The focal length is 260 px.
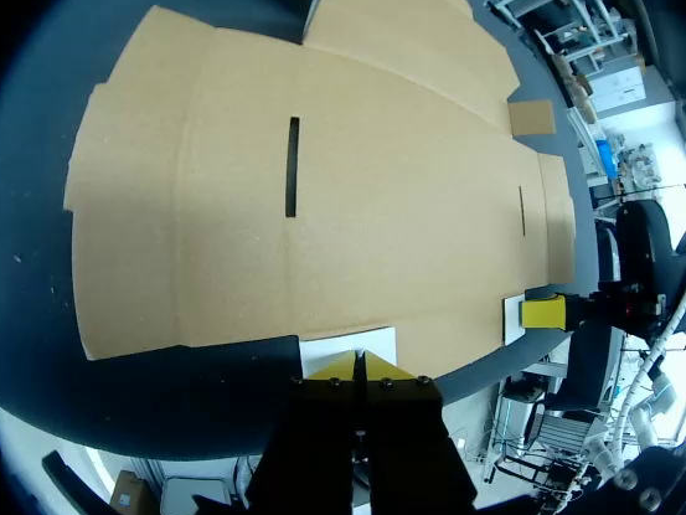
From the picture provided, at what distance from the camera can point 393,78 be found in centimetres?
14.0

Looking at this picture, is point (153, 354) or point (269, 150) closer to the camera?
point (153, 354)

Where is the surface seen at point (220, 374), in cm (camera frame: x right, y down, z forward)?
(-4.9, 4.5, 8.7)

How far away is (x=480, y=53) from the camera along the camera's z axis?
0.695 feet

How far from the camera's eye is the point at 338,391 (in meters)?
0.07

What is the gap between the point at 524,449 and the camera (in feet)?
3.15

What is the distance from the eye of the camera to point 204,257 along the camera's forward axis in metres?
0.09

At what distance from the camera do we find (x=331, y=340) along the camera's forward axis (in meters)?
0.10

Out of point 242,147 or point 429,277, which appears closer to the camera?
point 242,147

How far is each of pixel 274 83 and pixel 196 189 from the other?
64 mm

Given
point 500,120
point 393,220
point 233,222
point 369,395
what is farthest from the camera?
point 500,120

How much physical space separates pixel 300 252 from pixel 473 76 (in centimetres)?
24.3

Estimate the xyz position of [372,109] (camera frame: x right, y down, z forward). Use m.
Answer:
(0.016, -0.083, 0.129)

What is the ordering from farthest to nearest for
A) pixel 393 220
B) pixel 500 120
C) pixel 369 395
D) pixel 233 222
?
pixel 500 120, pixel 393 220, pixel 233 222, pixel 369 395

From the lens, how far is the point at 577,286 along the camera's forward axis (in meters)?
0.27

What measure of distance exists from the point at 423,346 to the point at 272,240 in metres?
0.09

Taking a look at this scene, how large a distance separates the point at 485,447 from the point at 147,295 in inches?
78.00

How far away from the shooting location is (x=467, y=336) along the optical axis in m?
0.15

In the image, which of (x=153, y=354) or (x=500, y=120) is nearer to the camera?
(x=153, y=354)

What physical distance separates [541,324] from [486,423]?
1.66 m

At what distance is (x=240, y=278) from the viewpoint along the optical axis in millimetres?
94

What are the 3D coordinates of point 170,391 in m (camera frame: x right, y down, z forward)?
(-0.069, 0.052, 0.076)

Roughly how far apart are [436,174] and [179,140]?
0.452ft
